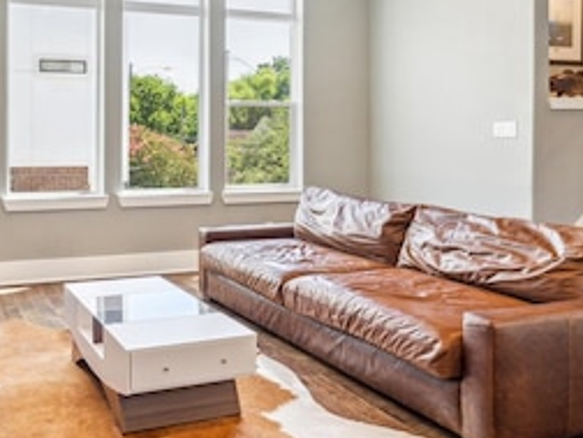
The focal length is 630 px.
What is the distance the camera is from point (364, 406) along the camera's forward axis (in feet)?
10.3

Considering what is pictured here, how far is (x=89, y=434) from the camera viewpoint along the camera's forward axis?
2568 mm

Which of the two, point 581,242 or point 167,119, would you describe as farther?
point 167,119

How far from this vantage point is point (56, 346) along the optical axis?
351cm

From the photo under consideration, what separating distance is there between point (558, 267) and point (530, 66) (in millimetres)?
2524

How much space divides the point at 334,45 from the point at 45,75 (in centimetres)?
296

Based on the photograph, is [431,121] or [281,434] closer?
[281,434]

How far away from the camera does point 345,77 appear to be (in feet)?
21.5

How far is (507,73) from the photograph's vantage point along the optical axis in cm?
538

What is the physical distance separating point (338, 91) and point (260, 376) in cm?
386

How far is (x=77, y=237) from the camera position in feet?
16.8

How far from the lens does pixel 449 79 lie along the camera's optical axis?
5.88 meters

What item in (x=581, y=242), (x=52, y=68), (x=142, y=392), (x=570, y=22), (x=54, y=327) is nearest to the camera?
(x=142, y=392)

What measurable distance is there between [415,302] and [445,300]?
0.14 metres

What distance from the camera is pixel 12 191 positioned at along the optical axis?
15.9 feet

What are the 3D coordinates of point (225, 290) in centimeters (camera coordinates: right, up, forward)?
(-48, -47, 433)

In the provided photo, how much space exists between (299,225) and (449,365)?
219 cm

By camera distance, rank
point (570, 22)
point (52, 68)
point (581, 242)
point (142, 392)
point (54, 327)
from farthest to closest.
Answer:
point (570, 22), point (52, 68), point (54, 327), point (581, 242), point (142, 392)

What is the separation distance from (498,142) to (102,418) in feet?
13.2

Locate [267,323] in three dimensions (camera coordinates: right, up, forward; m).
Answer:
(-0.18, -0.61, 3.93)

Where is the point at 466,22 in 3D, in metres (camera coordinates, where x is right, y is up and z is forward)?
(1.42, 1.70, 5.66)

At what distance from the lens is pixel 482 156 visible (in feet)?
18.7

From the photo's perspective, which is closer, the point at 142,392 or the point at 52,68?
the point at 142,392
